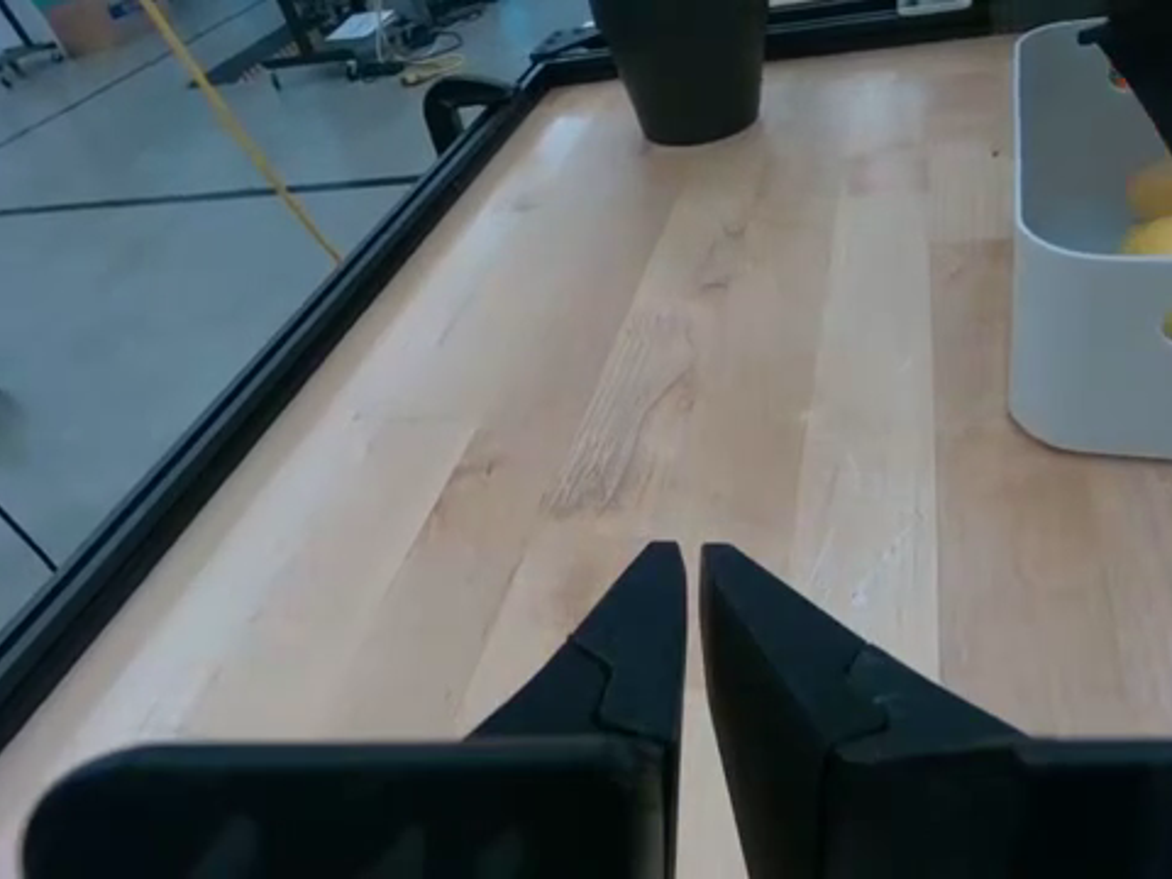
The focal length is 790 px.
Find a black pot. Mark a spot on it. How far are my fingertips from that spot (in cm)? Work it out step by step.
Where the fingertips would meet: at (697, 585), depth ≈ 11.0 cm
Black pot: at (684, 45), depth ≈ 47.6 cm
Forward = object depth - fingertip depth = 47.6 - 11.0 = 36.6 cm
Right of the fingertips ≈ 2.7 cm
Down from the fingertips ≈ -26.2 cm
Total distance = √(forward² + right² + down²) = √(36.6² + 2.7² + (-26.2)²) = 45.1 cm
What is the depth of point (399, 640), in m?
0.27
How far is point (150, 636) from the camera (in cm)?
29.8
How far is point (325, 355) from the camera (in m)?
0.42
